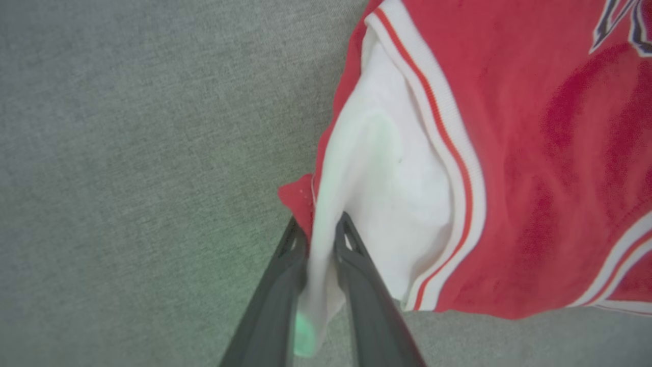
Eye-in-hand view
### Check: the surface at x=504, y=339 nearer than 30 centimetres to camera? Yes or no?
yes

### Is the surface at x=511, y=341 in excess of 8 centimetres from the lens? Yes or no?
yes

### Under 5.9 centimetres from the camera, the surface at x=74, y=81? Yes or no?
no

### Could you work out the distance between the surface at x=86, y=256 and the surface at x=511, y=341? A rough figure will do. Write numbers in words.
twenty-seven centimetres

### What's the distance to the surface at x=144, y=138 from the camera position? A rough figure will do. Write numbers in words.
fourteen centimetres

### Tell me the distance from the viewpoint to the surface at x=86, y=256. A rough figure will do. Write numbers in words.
thirteen centimetres

